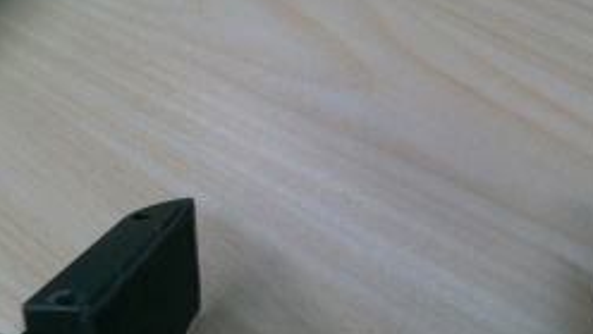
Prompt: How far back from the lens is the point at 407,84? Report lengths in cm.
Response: Around 13.1 centimetres.

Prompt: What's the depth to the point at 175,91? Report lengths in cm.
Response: 13.8 centimetres from the camera.

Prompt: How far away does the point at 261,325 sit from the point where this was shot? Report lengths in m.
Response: 0.103 metres or so.

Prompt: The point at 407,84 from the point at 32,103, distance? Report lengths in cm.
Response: Estimated: 9.6 centimetres.

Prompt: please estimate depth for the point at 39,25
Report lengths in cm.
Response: The camera is 15.7 centimetres from the point at 39,25.

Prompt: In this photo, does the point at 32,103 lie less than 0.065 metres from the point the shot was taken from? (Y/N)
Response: N

